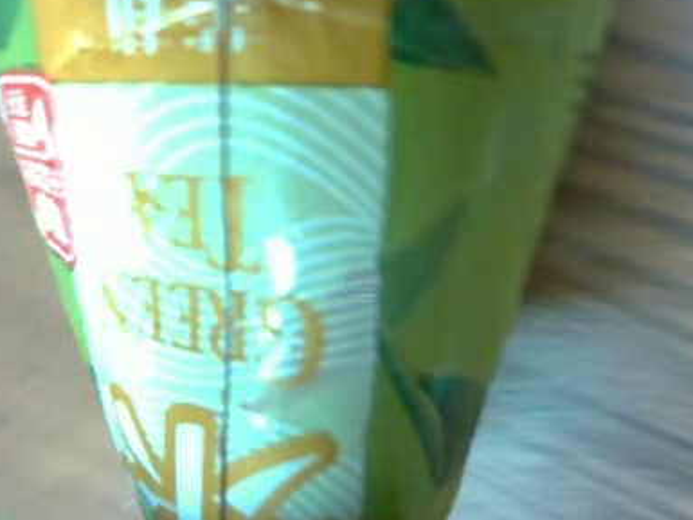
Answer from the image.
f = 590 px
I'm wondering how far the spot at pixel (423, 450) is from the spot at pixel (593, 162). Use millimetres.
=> 52 millimetres
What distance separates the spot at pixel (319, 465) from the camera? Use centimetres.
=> 6.3 centimetres
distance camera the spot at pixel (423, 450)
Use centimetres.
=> 6.8 centimetres
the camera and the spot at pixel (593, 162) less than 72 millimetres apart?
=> no
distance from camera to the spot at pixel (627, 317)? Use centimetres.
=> 10.0 centimetres
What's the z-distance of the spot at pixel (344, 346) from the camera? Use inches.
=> 2.4 inches
